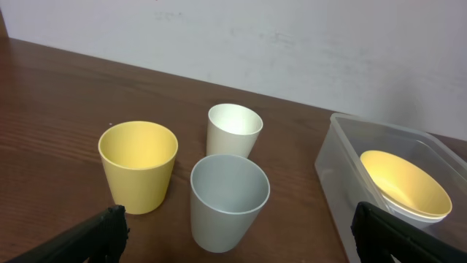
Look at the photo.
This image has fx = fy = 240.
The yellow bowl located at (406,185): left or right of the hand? right
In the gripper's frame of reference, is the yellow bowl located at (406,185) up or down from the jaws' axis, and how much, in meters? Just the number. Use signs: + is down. 0.157
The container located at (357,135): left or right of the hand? right
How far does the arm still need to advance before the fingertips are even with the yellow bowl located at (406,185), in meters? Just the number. 0.214
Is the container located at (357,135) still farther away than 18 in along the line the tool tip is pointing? no
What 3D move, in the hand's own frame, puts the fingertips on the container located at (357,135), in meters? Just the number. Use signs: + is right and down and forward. [0.197, 0.099, 0.267]
